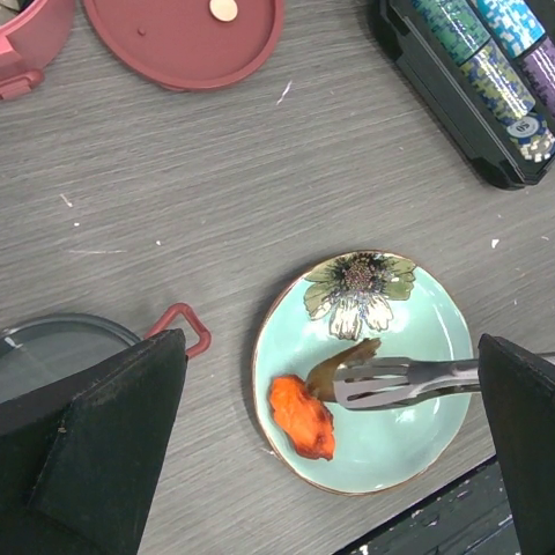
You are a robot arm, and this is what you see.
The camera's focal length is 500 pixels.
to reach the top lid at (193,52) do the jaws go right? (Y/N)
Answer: N
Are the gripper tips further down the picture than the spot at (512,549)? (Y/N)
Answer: N
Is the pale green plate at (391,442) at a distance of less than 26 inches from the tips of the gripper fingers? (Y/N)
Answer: Y
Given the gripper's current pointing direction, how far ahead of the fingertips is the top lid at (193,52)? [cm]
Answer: 29.2
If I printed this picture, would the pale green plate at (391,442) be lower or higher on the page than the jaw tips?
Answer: lower
